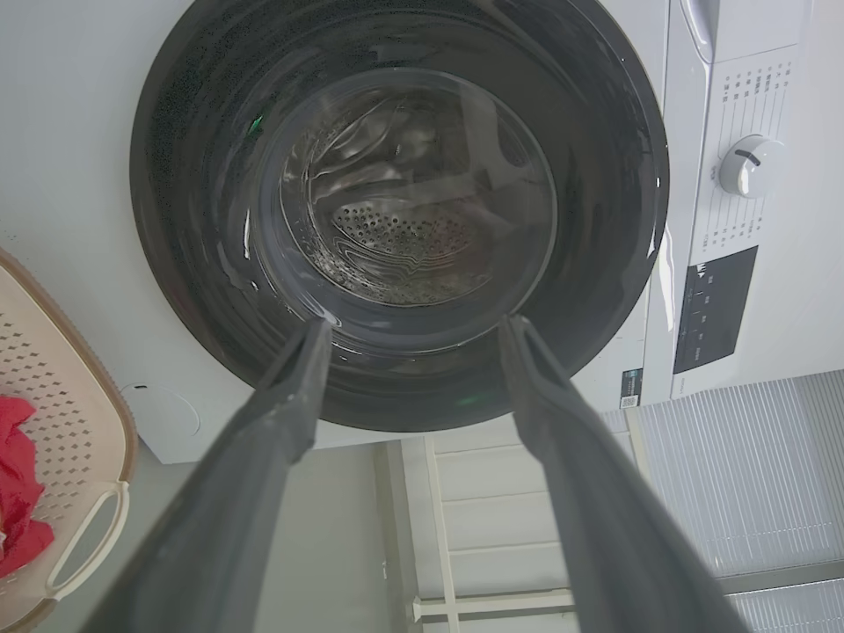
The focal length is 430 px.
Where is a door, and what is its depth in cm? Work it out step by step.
Position in the image: (198, 221)
Edges: (134, 216), (665, 216)
Span in pixels = 665 − 134 = 531 px
Physical span ≈ 48.9 cm
Depth = focal length × physical span / span in pixels = 430 × 48.9 / 531 = 39.6 cm
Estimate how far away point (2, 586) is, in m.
0.355
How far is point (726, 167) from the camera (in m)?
0.401
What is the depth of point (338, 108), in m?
0.410
